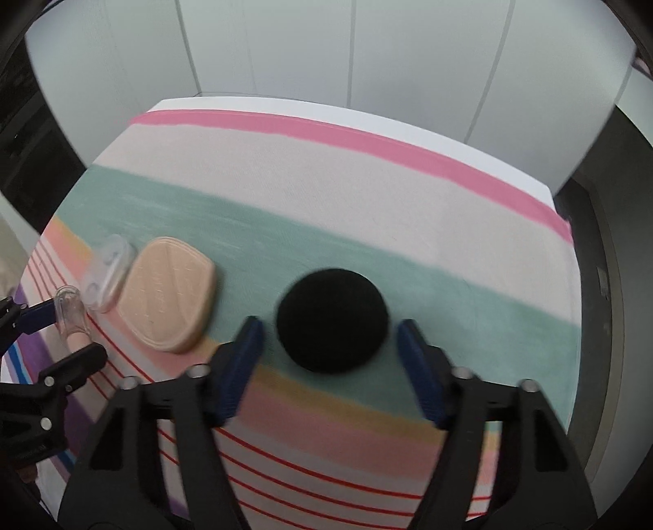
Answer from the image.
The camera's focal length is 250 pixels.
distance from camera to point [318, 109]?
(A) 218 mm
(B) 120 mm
A
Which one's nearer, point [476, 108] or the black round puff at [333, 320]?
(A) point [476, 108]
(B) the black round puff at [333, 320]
B
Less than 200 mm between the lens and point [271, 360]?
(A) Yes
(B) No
A
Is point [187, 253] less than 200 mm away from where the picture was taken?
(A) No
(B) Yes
B
